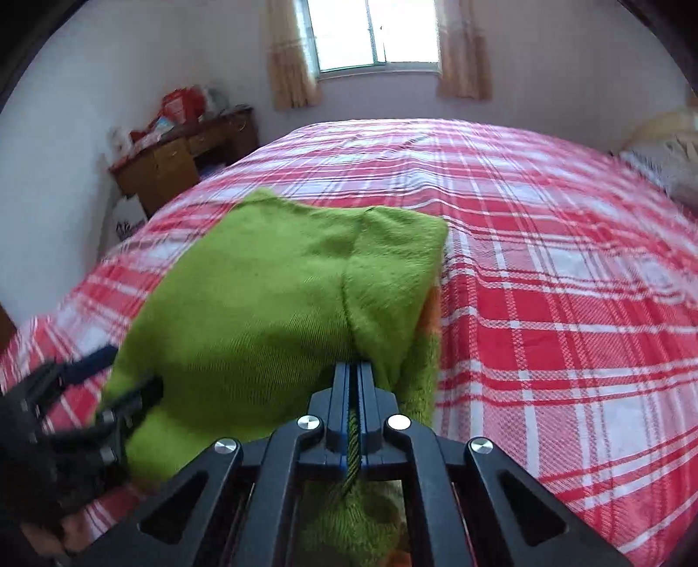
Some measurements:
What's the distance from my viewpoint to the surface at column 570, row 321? The camera is 147 millimeters from the surface at column 570, row 321.
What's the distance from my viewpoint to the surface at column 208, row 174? The camera is 1545 millimeters from the surface at column 208, row 174.
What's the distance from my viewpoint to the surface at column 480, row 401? The camera is 114 millimeters from the surface at column 480, row 401.
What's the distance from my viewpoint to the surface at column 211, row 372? The camera is 114 millimeters from the surface at column 211, row 372.
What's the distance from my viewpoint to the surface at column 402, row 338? The camera is 119 millimeters from the surface at column 402, row 338.
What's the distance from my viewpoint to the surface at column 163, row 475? The camera is 88 millimeters from the surface at column 163, row 475.
